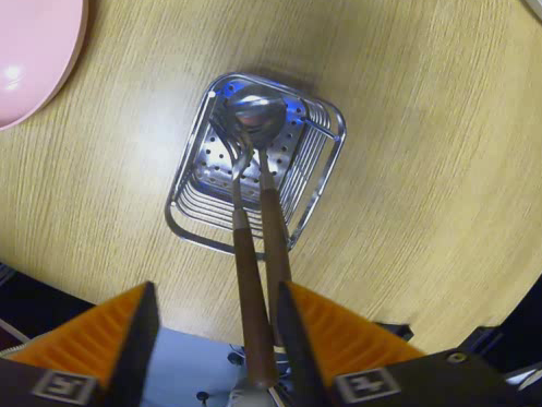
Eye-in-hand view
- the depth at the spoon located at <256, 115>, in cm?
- Roughly 23.1 cm.
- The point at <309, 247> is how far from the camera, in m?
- Roughly 0.298 m.
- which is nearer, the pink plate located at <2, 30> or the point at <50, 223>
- The pink plate located at <2, 30>.
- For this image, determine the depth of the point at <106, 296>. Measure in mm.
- Roughly 309 mm.
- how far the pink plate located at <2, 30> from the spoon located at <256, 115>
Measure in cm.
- Roughly 23.3 cm.
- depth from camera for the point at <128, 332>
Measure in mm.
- Roughly 101 mm.
